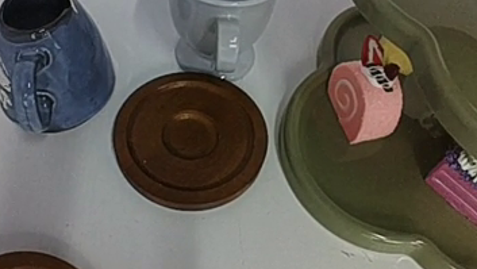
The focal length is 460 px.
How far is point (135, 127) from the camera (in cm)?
32.0
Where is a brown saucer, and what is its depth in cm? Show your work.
Location: (191, 134)
Edge pixels: (114, 141), (266, 141)
Apparent size = 266 - 114 = 152 px
True size: about 10.8 cm
Depth = focal length * true size / apparent size = 460 * 10.8 / 152 = 32.7 cm
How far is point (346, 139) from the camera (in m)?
0.34
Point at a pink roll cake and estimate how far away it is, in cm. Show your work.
Location: (365, 98)
Edge pixels: (358, 62), (375, 138)
Apparent size = sqrt((375 - 358)^2 + (138 - 62)^2) = 78 px
True size: about 5.6 cm
Depth = focal length * true size / apparent size = 460 * 5.6 / 78 = 33.0 cm
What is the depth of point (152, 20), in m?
0.40
